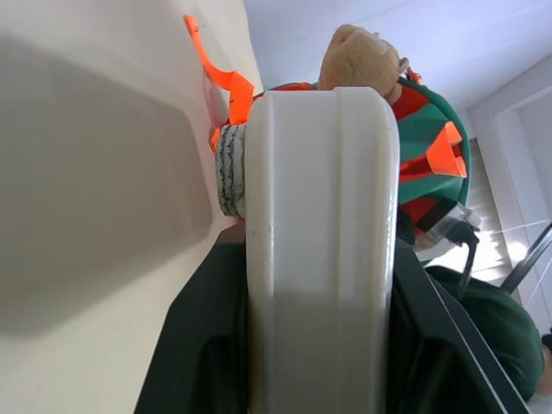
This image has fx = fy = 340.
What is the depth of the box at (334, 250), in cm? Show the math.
Actual size ≈ 2.7 cm
Edge pixels: (247, 250), (393, 250)
Apparent size = 393 - 247 = 146 px
Depth = focal length × actual size / apparent size = 340 × 2.7 / 146 = 6.3 cm
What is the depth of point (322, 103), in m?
0.065
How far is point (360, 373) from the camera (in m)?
0.061
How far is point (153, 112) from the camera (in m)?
0.192
